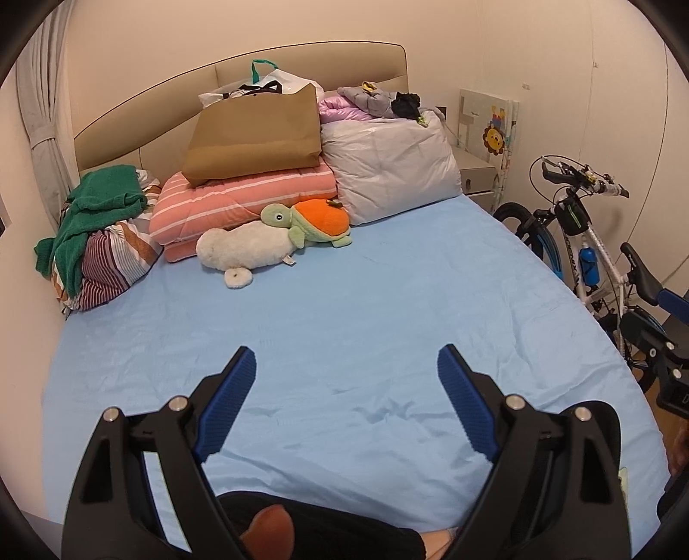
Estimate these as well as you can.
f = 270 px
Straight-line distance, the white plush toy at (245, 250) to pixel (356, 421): 0.49 metres.
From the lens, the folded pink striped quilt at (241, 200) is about 0.70 metres away.
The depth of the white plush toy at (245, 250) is 0.65 metres.
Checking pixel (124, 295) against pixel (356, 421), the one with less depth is pixel (356, 421).
